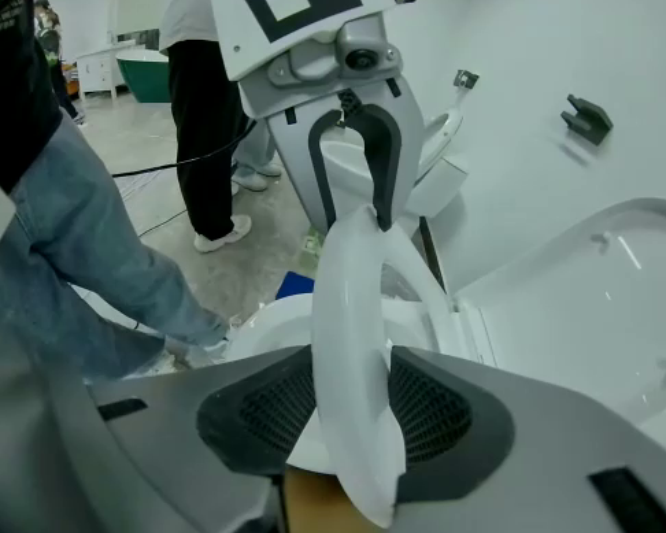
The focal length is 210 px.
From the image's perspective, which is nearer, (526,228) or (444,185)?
(526,228)

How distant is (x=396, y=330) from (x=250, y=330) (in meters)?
0.322

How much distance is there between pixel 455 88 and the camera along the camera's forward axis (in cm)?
119.7

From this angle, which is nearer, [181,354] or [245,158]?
[181,354]

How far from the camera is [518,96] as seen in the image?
0.597 m

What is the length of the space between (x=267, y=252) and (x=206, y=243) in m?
0.298

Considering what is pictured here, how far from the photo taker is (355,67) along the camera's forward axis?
9.1 centimetres

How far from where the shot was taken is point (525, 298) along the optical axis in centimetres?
30.9

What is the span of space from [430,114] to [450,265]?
1.638 m

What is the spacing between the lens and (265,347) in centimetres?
36.1

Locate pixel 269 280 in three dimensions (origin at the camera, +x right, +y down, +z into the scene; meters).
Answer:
(-0.290, 0.064, 0.935)

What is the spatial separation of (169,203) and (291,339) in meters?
1.164

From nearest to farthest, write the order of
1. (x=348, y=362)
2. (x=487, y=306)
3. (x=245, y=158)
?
(x=348, y=362) → (x=487, y=306) → (x=245, y=158)

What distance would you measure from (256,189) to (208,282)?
68.7 centimetres

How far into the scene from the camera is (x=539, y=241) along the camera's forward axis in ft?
1.725

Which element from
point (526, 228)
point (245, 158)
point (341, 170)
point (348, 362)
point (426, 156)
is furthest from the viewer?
point (245, 158)

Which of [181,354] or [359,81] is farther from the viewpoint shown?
[181,354]

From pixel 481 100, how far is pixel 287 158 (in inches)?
62.92

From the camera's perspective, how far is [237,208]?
44.27 inches

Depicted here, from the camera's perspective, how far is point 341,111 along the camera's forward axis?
0.115 m

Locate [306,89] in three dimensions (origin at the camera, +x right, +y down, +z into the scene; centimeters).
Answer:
(-2.0, -11.1, 10.5)

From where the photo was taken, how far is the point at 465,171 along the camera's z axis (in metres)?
0.790

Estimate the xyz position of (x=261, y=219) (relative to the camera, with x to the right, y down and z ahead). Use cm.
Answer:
(-40.5, -25.5, 112.1)
